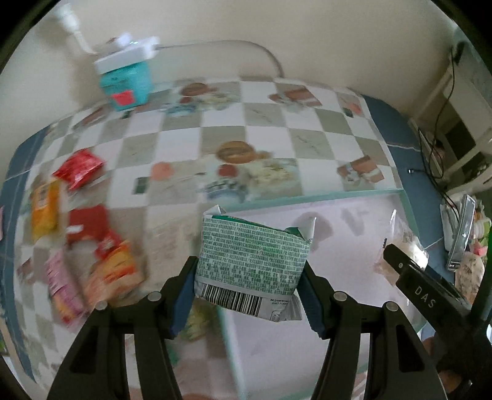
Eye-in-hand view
width check, the green-and-white printed foil snack packet vs 10cm: is it wider
Write 1 for yes and 0 for no. -> 0
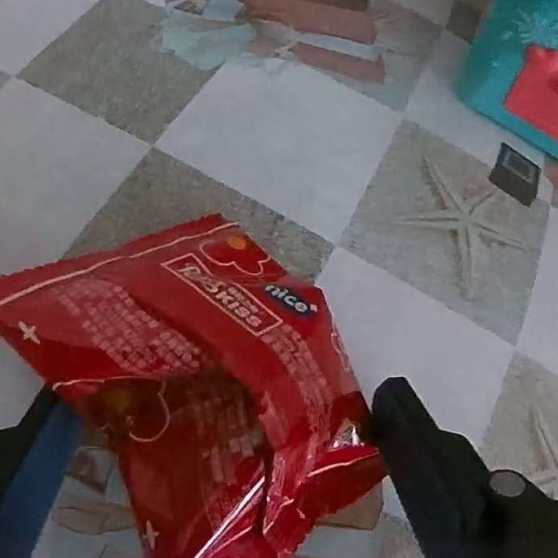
width check, the red snack bag vs 4cm: is it wider
Write 1 for yes and 0 for no. -> 1
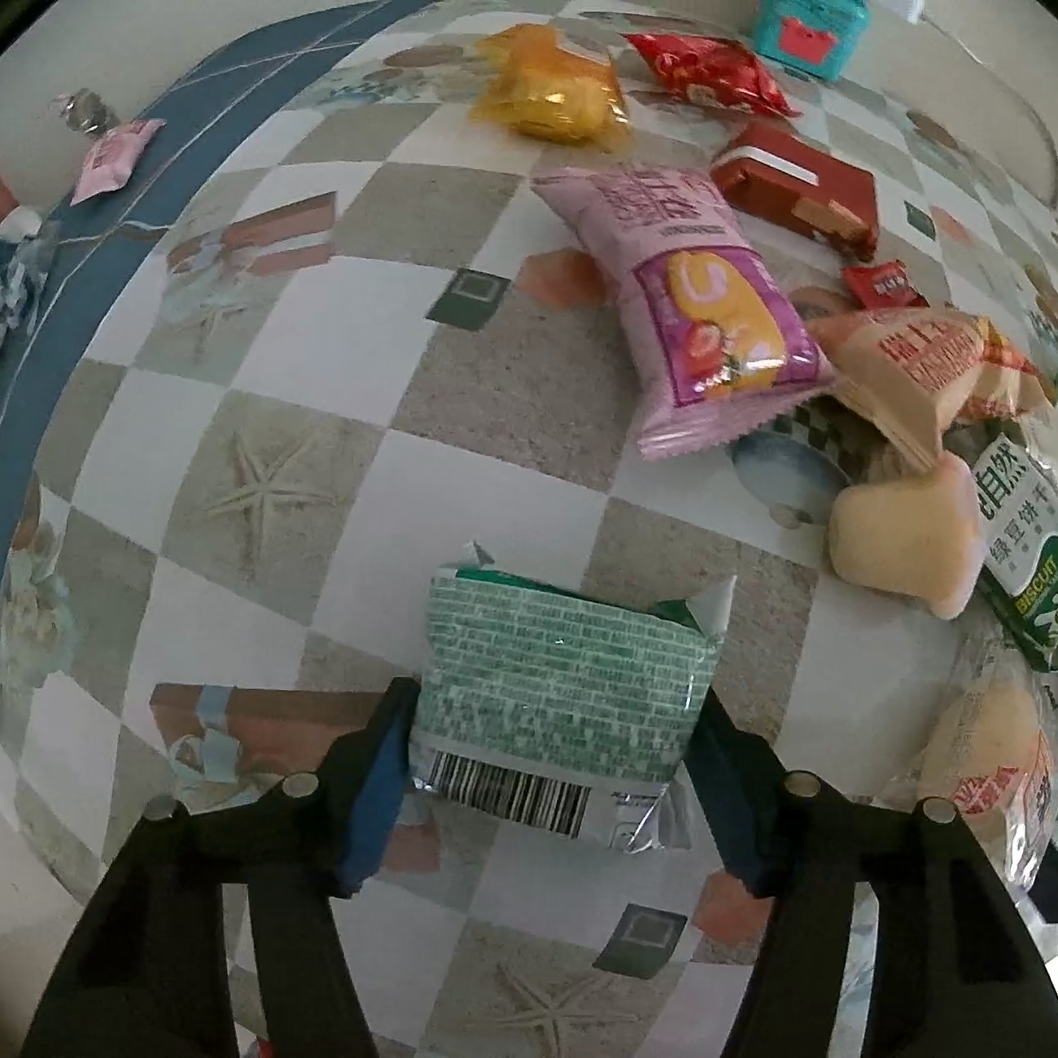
width check, the green wafer pack vs 10cm: is it wider
Write 1 for yes and 0 for no. -> 0
